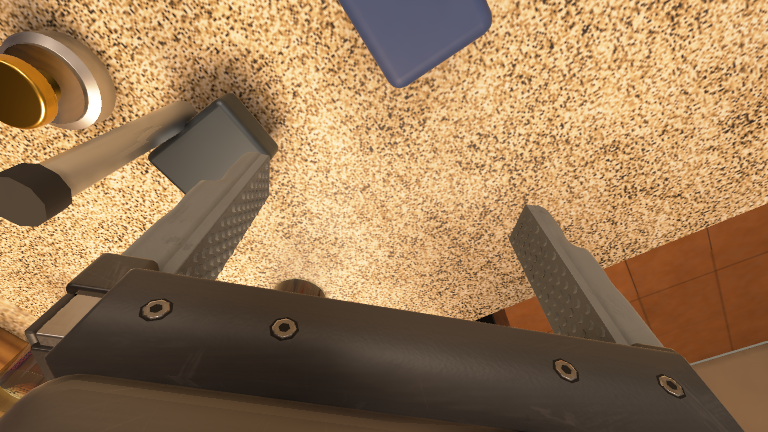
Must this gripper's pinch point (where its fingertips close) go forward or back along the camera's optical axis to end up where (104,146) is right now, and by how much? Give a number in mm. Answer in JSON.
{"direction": "forward", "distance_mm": 110}

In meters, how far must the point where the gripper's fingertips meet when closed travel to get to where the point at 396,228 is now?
0.34

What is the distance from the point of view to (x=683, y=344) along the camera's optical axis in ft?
6.59

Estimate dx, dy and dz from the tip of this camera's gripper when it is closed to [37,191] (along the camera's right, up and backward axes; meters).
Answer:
(-0.213, 0.007, -0.054)

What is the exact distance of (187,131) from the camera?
0.36 meters

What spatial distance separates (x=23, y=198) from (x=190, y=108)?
193 millimetres

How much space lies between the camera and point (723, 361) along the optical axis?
2032mm

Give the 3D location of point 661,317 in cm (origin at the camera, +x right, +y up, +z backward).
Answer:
(152.4, -55.7, -189.7)

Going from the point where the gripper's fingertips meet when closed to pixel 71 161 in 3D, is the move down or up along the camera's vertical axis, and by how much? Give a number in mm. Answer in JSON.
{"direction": "up", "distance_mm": 30}

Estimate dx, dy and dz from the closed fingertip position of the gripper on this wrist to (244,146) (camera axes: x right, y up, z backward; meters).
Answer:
(-0.153, 0.066, -0.214)

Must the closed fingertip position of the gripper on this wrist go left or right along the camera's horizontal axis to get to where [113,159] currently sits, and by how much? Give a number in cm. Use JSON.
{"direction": "left", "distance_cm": 21.4}

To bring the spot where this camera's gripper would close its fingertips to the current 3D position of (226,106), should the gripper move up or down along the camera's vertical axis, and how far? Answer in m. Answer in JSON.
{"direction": "up", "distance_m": 0.103}

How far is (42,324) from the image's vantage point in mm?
62

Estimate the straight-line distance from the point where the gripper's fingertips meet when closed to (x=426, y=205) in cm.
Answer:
32.0

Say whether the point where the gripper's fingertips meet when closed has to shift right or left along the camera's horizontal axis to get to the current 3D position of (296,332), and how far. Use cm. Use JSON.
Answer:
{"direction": "left", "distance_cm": 2.0}

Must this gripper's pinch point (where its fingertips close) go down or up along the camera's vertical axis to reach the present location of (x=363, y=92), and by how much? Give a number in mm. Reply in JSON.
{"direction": "up", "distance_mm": 133}

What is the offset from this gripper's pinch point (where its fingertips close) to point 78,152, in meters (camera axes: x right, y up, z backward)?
(-0.222, 0.038, -0.092)

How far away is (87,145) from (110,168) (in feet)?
0.07

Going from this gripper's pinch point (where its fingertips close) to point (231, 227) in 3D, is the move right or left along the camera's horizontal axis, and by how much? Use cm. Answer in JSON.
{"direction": "left", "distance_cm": 5.5}
